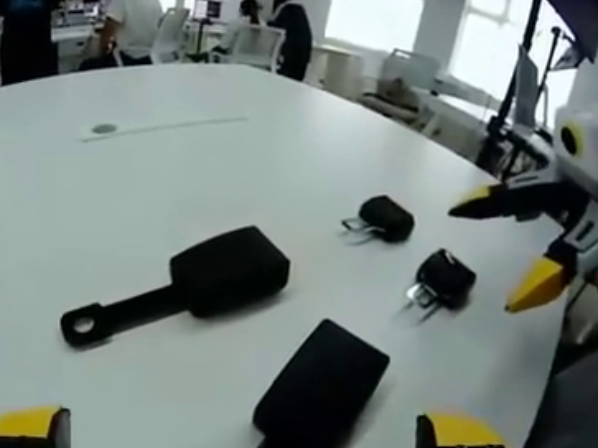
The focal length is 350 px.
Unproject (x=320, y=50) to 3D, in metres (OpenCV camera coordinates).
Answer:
(0.338, -2.144, 3.939)

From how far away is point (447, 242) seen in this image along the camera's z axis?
39.1 centimetres

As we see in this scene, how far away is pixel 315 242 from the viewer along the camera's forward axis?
31.9 centimetres

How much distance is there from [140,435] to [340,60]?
442.7cm

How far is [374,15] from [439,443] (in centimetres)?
557.6

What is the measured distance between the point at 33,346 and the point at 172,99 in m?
0.582

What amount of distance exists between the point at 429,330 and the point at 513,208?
135 mm

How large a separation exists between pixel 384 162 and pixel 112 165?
417 millimetres

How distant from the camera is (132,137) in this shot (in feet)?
1.418

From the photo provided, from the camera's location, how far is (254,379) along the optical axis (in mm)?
187

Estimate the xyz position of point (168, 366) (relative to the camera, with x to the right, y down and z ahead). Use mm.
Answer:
(-73, 82, 178)

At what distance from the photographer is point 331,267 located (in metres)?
0.295

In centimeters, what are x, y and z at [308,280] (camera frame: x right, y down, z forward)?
(0.8, 4.5, 27.3)

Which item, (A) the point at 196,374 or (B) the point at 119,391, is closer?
(B) the point at 119,391

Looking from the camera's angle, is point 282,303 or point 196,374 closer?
point 196,374

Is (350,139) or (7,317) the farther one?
(350,139)

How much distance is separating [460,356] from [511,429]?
0.248ft

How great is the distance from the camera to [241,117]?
1.963 ft

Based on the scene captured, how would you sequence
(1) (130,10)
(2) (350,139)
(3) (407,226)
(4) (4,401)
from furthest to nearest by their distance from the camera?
(1) (130,10) > (2) (350,139) > (3) (407,226) > (4) (4,401)

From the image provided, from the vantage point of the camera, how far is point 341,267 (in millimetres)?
298

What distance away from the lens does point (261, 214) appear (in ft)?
1.104

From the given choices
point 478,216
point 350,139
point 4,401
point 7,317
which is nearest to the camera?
point 4,401

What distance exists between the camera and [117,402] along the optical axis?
0.485 feet
